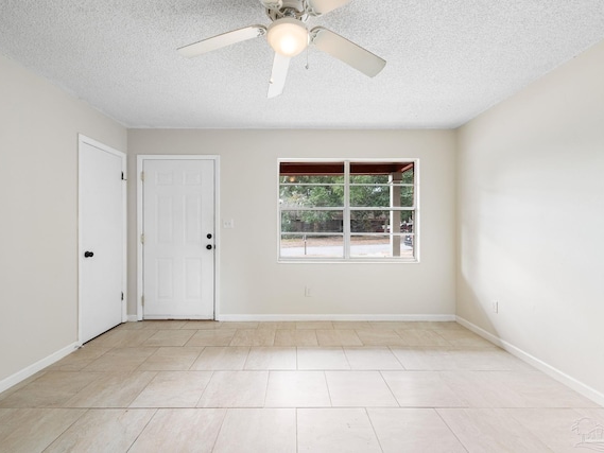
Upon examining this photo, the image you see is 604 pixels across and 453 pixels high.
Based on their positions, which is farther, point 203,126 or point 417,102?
point 203,126

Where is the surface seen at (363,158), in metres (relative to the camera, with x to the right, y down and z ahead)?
(0.79, -0.87, 4.16)

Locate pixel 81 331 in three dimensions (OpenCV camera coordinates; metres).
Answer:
(-2.20, 1.05, 3.13)

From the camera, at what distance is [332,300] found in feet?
13.5

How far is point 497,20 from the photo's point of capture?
2.01 m

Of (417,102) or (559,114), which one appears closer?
(559,114)

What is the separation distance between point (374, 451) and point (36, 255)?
9.46 feet

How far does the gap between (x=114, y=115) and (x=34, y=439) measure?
3101 mm

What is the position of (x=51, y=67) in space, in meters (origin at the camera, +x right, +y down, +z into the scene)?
(-2.00, -1.27, 2.49)

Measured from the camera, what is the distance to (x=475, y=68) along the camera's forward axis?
2.60 metres

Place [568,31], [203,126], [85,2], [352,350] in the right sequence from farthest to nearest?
[203,126], [352,350], [568,31], [85,2]

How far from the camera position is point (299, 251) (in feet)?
13.9

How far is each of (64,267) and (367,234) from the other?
11.0 ft

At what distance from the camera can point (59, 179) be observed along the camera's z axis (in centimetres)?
285

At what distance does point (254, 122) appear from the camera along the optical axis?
3832mm

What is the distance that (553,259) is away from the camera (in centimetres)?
269

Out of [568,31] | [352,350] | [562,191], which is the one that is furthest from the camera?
[352,350]

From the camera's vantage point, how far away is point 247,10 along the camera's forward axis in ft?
6.16

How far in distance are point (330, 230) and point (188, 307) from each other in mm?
2078

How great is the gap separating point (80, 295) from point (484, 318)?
423 centimetres

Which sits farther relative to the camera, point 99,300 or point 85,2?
point 99,300

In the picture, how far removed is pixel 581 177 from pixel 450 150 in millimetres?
1866

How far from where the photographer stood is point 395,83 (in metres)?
2.83
